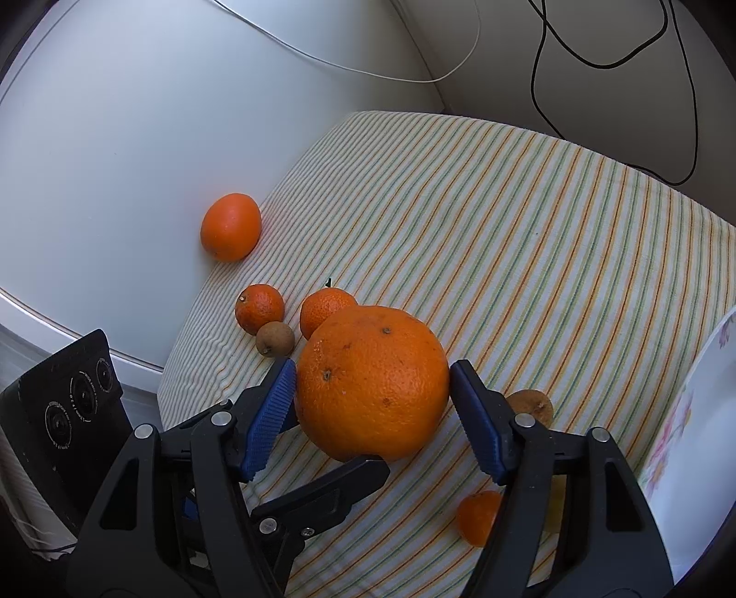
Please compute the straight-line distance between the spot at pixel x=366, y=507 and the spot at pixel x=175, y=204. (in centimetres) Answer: 31.8cm
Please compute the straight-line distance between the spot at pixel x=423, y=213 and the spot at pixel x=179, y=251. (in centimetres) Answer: 26.7cm
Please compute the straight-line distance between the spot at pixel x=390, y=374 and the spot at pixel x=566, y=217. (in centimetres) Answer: 13.2cm
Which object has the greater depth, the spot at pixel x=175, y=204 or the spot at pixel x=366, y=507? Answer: The spot at pixel x=175, y=204
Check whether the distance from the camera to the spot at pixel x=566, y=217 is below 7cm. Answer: No
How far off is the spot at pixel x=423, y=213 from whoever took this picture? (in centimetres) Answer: 18.4cm
